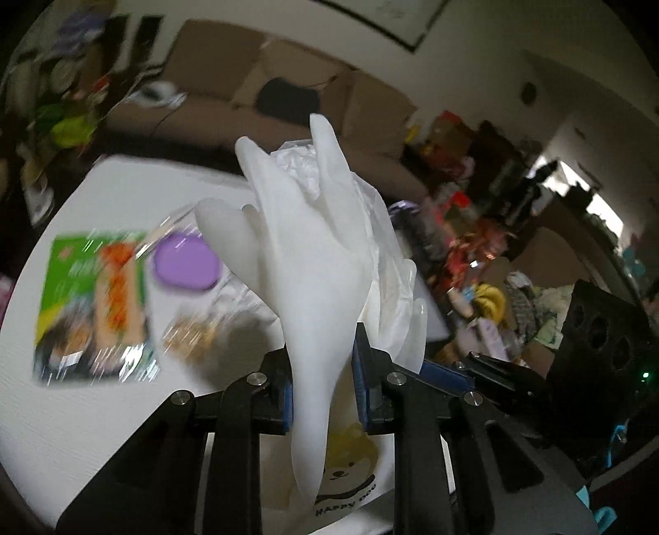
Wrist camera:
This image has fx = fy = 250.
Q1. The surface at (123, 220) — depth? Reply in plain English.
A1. Close to 38.3 cm.

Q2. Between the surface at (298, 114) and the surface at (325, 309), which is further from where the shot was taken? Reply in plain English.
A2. The surface at (298, 114) is further.

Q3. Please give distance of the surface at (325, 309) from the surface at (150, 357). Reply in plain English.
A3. approx 31.4 cm

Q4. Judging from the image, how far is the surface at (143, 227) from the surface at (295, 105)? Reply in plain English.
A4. approx 119.5 cm

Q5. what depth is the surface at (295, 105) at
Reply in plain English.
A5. About 123.4 cm.

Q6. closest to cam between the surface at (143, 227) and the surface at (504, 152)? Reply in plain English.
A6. The surface at (143, 227), it seems.

